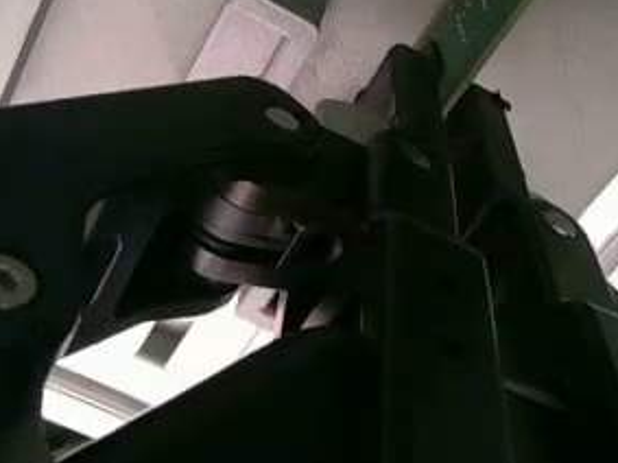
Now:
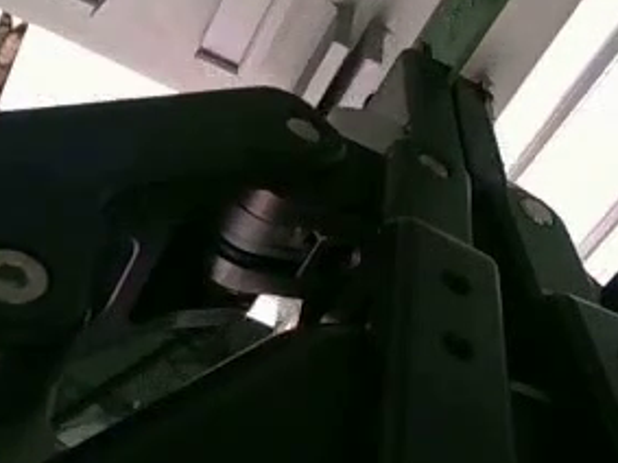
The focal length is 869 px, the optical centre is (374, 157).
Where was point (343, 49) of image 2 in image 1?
hidden
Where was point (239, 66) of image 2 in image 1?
hidden
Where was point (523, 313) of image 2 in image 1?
on the gripper
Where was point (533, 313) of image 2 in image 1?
on the gripper
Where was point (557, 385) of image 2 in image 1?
on the gripper
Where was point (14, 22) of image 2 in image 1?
out of view
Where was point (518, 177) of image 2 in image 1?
hidden
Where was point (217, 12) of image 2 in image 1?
hidden
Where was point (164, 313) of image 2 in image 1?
on the gripper
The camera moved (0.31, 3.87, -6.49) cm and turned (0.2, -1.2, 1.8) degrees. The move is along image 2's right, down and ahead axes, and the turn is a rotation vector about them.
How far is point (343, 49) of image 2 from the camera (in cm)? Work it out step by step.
In image 1: hidden, so can't triangulate
Estimated depth ≈ 23.1 cm
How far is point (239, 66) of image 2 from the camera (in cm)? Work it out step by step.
In image 1: hidden, so can't triangulate
Estimated depth ≈ 24.8 cm
